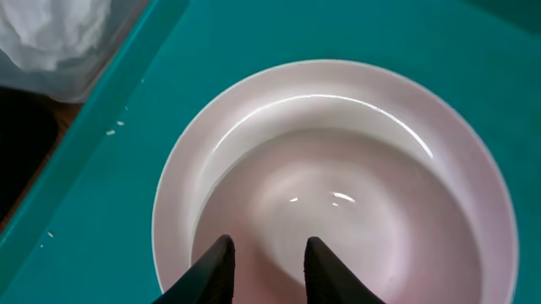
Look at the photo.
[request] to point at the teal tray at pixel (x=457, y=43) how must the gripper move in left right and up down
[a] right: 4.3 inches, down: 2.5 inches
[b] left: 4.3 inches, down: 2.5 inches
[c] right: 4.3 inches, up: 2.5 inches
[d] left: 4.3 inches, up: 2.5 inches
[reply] [c]
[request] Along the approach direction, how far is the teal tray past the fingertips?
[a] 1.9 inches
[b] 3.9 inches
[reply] [b]
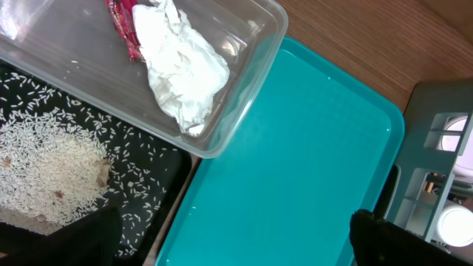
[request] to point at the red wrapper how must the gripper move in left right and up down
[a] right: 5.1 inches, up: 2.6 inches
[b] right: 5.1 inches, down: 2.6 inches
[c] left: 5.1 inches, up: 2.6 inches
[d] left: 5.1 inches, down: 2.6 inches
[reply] [c]
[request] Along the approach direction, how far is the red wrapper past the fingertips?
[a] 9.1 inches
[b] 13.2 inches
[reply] [a]
